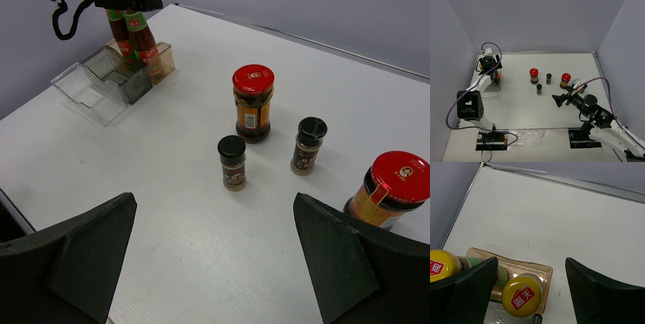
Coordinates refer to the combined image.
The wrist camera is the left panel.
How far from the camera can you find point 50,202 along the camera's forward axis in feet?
1.58

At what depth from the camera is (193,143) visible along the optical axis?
20.47 inches

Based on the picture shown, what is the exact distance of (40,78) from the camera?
0.70 meters

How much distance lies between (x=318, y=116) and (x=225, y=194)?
0.817 feet

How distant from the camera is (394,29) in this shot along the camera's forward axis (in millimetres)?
557

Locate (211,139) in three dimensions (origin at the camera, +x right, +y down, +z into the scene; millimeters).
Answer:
(-1, -42, 522)

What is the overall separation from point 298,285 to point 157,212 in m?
0.24

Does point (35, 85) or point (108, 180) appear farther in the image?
point (35, 85)

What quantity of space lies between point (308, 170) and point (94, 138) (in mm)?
432

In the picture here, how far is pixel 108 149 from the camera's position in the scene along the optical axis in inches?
21.19

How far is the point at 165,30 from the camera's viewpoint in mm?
775

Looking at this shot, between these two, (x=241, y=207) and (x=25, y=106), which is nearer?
(x=241, y=207)

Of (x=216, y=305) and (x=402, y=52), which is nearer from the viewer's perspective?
(x=216, y=305)

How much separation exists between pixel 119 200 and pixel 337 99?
1.754 ft

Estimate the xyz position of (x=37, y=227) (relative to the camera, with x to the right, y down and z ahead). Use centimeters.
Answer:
(-30.6, 11.5, 45.7)

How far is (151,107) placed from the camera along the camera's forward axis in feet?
1.95

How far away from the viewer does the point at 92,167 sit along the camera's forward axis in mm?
517
